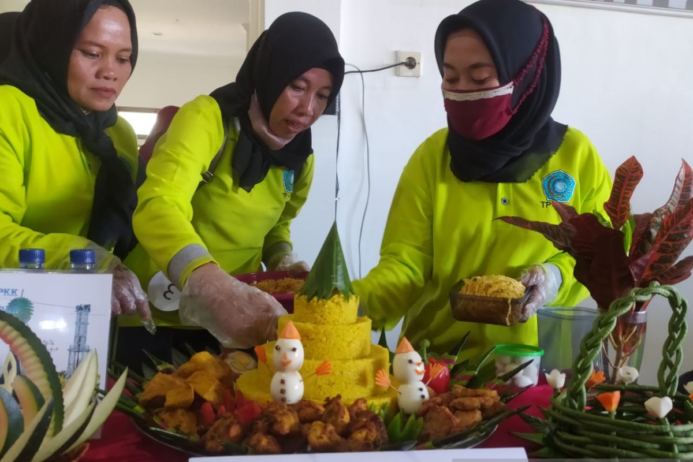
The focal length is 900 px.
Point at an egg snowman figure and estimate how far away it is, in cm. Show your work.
Position in the image: (287, 367)
Edge pixels: (286, 403), (290, 320)
Size in the image = sqrt((290 - 286)**2 + (403 - 320)**2) = 83 px
Real size ~ 11.1 cm
Depth = focal length * real size / size in the image = 900 * 11.1 / 83 = 120.4 cm
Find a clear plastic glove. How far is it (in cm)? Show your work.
Position in the image: (228, 308)
Edge pixels: (183, 287), (275, 330)
Size in the image = sqrt((275 - 183)**2 + (330 - 287)**2) = 102 px
Real size ~ 16.3 cm
Depth = focal length * real size / size in the image = 900 * 16.3 / 102 = 143.8 cm
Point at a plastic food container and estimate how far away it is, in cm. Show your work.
Position in the image: (485, 308)
Edge pixels: (450, 303), (521, 312)
Size in the image = sqrt((521 - 450)**2 + (312 - 303)**2) = 72 px
Real size ~ 11.7 cm
Depth = focal length * real size / size in the image = 900 * 11.7 / 72 = 146.2 cm
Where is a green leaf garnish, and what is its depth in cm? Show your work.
Position in the image: (328, 271)
Edge pixels: (322, 299), (336, 222)
Size in the image = sqrt((336 - 322)**2 + (299 - 222)**2) = 78 px
Real size ~ 11.3 cm
Depth = focal length * real size / size in the image = 900 * 11.3 / 78 = 130.4 cm
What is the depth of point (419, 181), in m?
1.853
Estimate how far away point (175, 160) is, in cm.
172.1
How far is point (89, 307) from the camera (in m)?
1.258
